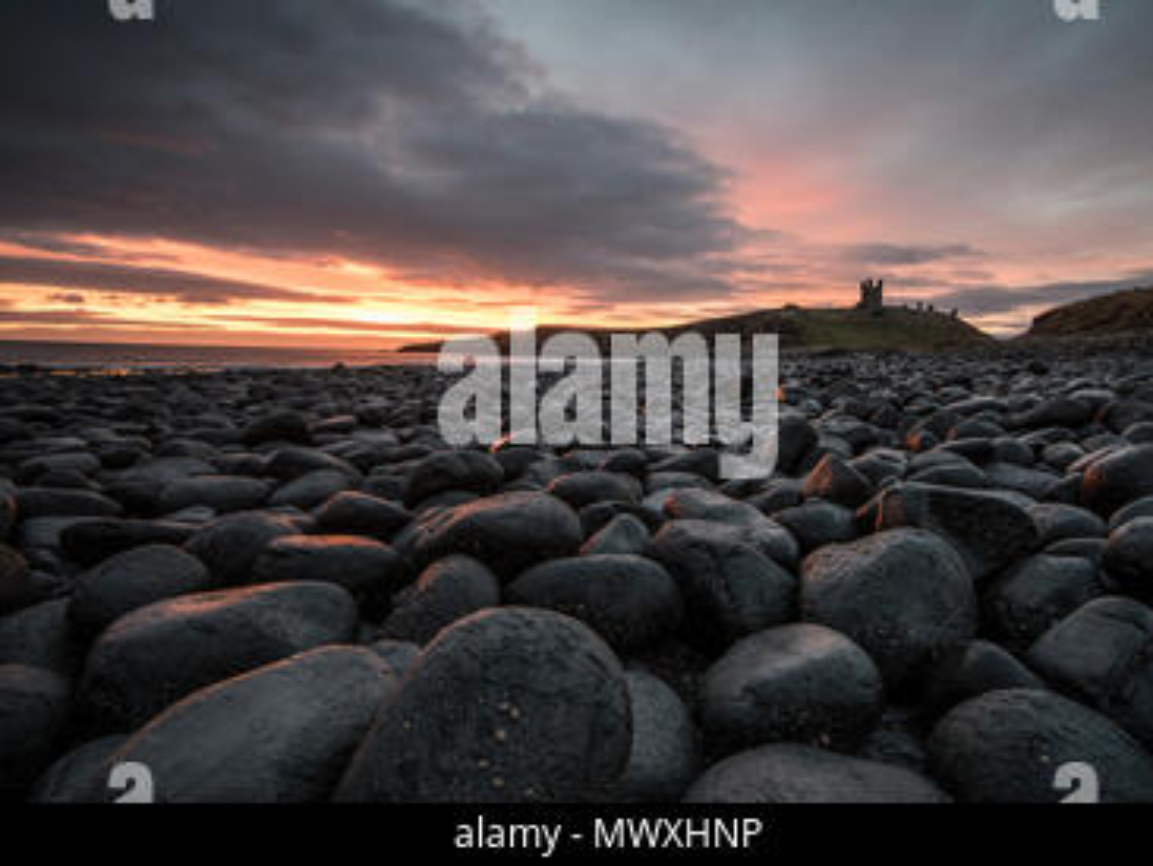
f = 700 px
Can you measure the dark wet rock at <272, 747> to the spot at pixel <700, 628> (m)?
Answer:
0.827 metres
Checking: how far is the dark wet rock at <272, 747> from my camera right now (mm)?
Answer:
992 millimetres
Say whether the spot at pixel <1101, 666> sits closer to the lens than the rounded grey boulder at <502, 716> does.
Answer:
No
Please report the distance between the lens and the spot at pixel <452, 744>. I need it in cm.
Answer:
90.8 centimetres
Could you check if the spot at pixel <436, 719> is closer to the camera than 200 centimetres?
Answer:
Yes
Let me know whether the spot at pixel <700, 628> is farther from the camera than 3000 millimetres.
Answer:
No
